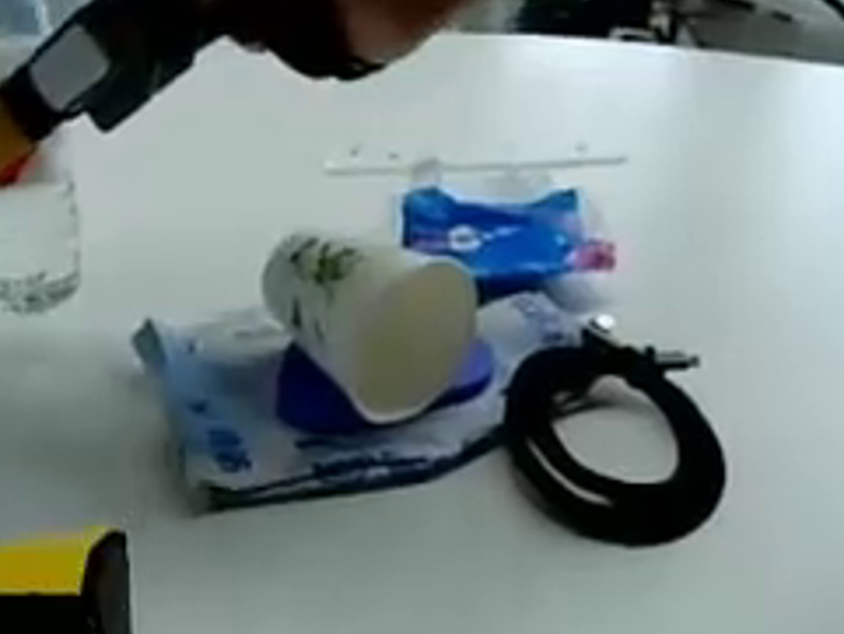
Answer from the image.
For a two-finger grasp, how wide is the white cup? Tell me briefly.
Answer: I'd put it at 64 mm.
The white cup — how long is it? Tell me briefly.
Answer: It measures roughly 90 mm.
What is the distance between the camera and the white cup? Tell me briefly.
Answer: Roughly 291 mm.
